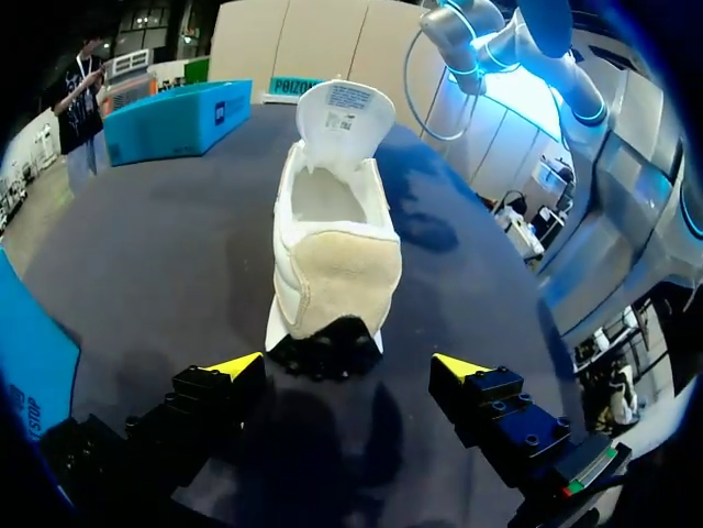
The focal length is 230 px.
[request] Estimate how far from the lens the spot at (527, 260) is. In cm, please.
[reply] ~181.5cm
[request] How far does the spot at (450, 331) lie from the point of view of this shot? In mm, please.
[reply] ~219mm
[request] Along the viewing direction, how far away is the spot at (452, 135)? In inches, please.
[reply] ~72.8in
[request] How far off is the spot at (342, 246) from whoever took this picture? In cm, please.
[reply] ~10.0cm
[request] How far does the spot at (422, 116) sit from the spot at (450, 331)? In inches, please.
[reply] ~86.9in
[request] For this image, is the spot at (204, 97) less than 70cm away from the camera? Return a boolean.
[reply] True
